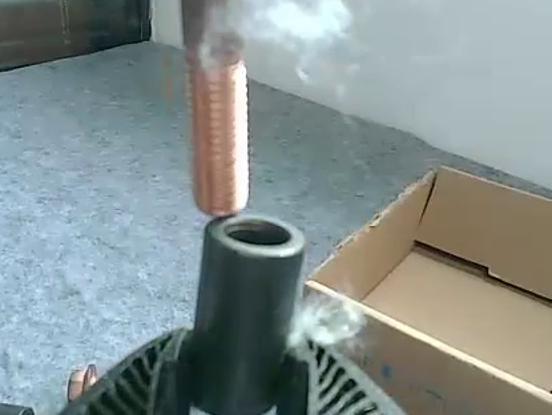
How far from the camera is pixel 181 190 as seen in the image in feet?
1.449

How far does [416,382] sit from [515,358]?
0.083 metres

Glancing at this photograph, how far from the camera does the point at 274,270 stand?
10.2 cm

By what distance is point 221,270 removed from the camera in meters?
0.103

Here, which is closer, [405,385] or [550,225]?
[405,385]

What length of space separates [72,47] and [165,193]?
366mm

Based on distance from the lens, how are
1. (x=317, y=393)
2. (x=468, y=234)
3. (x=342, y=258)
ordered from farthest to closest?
(x=468, y=234) → (x=342, y=258) → (x=317, y=393)

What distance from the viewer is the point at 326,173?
0.476 metres

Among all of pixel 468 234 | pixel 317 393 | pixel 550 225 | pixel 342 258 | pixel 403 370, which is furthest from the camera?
pixel 468 234

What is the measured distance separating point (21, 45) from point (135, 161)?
0.294 m

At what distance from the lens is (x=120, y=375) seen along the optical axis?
0.340 ft

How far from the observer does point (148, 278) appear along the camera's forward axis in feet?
1.140

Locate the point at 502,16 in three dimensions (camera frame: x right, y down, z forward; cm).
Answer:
(17.1, -14.4, 46.1)

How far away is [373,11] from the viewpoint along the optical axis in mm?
536

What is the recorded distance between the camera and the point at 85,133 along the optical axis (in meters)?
0.521

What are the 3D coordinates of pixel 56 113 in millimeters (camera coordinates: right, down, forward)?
(-201, -86, 554)

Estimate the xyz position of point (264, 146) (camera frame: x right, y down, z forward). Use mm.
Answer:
(-10, -52, 514)

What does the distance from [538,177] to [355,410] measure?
0.433 meters

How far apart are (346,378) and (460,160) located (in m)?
0.435

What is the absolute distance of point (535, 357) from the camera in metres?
0.304

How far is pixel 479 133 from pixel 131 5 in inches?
18.14

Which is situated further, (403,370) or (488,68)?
(488,68)

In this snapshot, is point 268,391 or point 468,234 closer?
point 268,391
